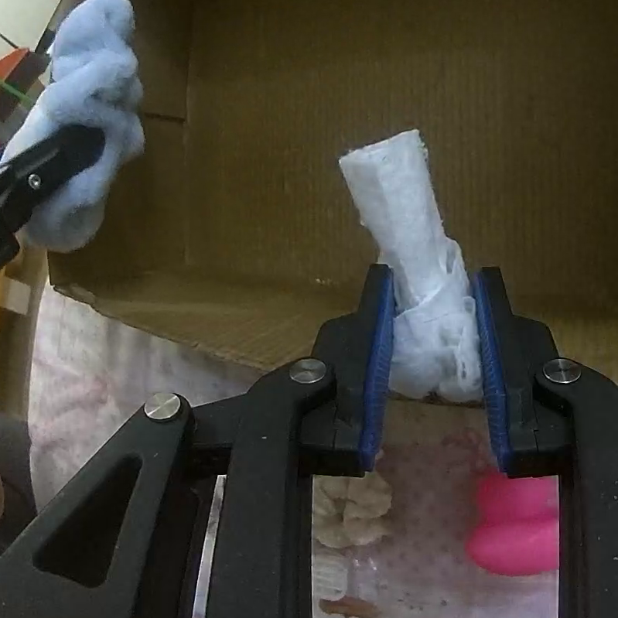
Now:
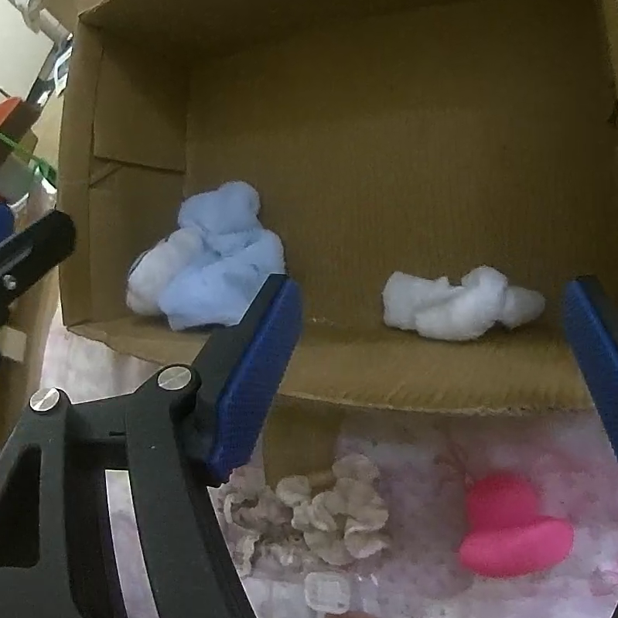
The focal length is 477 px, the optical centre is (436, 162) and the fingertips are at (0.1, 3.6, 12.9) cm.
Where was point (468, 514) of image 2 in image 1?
[477, 501]
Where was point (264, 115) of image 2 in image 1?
[271, 58]
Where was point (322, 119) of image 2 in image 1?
[333, 63]
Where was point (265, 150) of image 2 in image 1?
[270, 96]
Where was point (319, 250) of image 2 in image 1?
[322, 206]
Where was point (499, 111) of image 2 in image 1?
[526, 60]
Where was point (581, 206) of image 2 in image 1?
[614, 169]
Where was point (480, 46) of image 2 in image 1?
out of view
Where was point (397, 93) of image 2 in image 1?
[415, 36]
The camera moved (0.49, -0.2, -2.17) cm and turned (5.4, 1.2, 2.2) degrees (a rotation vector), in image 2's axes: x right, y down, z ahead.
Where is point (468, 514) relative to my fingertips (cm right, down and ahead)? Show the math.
Match in image 1: (477, 501)
Lens distortion: too large to triangulate
Estimated depth ≈ 15.3 cm
Right of the camera ≈ 1.3 cm
Down from the camera ≈ 14.2 cm
Offset = (right, down, depth) − fingertips = (1.3, 14.2, 15.3) − (0.1, 3.6, 12.9) = (1.2, 10.6, 2.4) cm
If I closed now, would that point be between the fingertips? no
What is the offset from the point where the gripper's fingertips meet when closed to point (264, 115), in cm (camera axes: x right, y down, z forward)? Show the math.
Match in image 1: (271, 58)
Lens distortion: small
Corrected for the turn = (271, 58) rotated by (-5.4, -1.2, -2.2) degrees = (259, 110)
Shift in x = 259 − 264 = -5 px, too small to triangulate
Estimated depth ≈ 27.8 cm
Right of the camera ≈ -10.5 cm
Down from the camera ≈ -2.8 cm
Offset = (right, down, depth) − fingertips = (-10.5, -2.8, 27.8) − (0.1, 3.6, 12.9) = (-10.6, -6.4, 14.9) cm
If I closed now, would that point be between the fingertips? no
